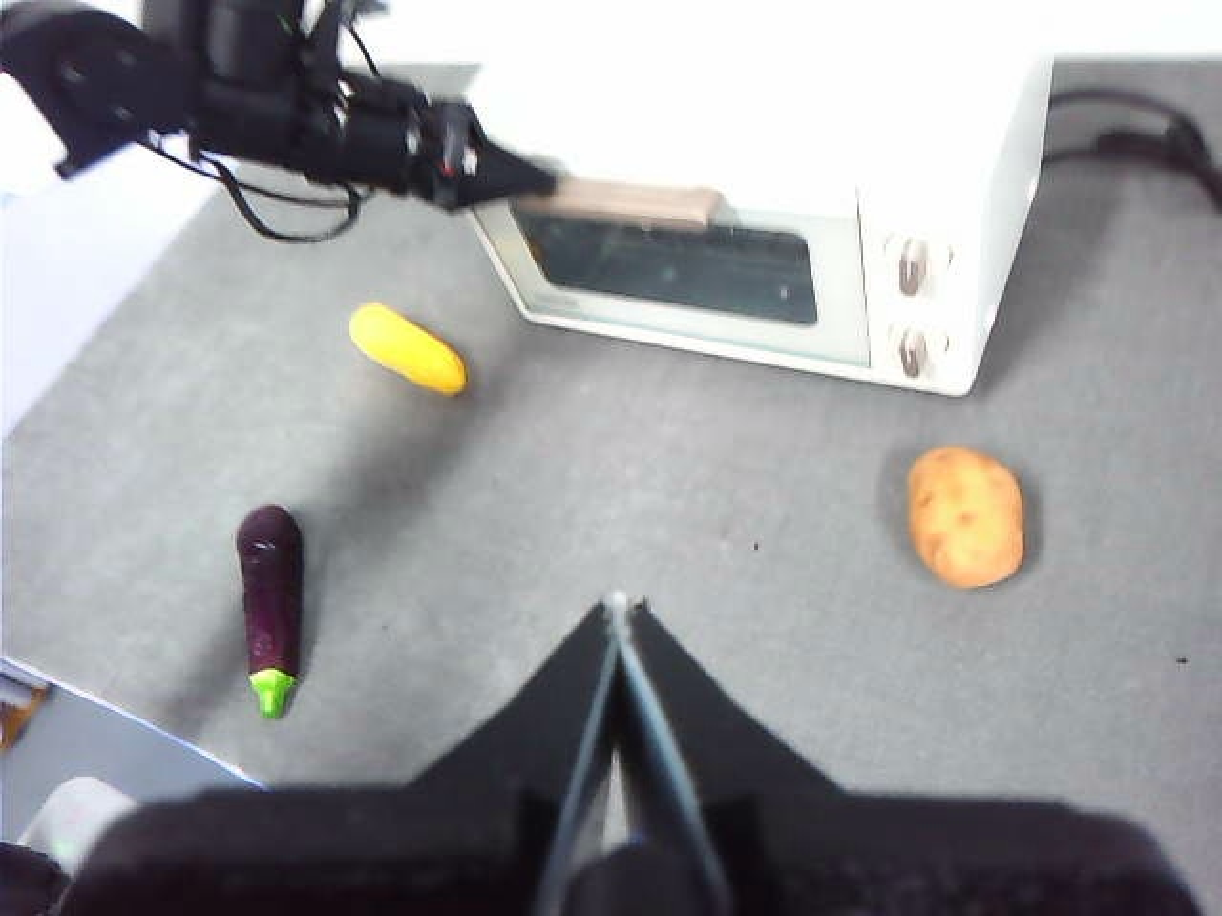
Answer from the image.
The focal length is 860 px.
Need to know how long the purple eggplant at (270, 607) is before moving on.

I make the purple eggplant at (270, 607) about 159 mm.

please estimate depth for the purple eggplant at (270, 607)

Estimated at 619 mm.

